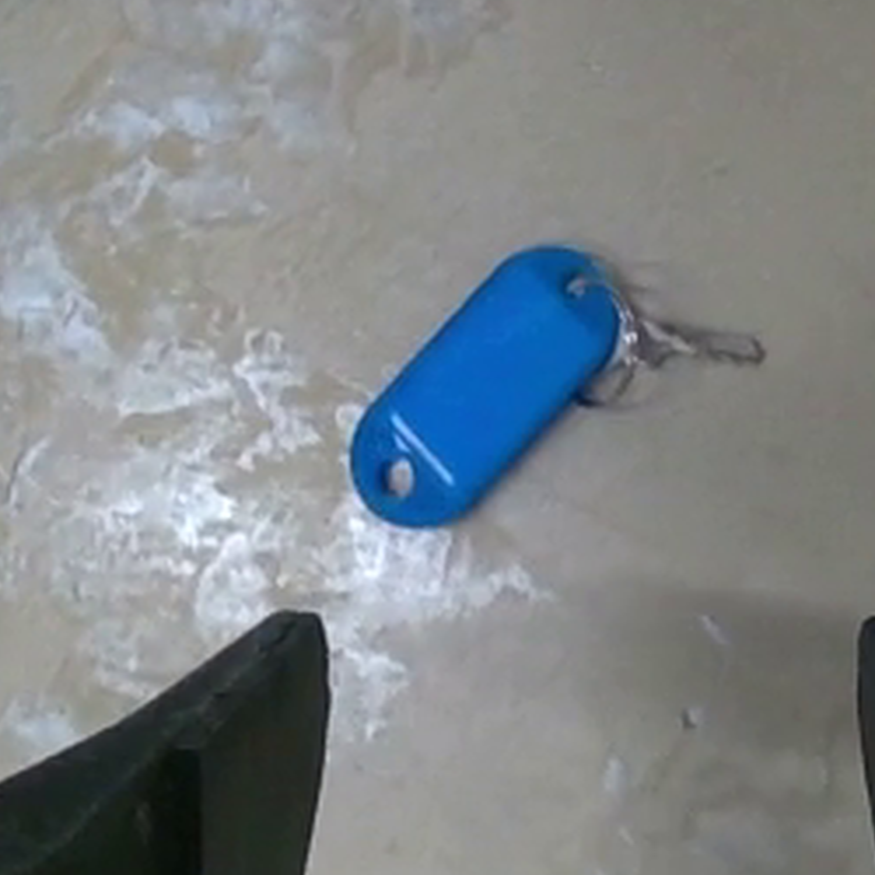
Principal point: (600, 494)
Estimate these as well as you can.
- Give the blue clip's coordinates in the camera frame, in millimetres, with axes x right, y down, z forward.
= (-14, -18, 198)
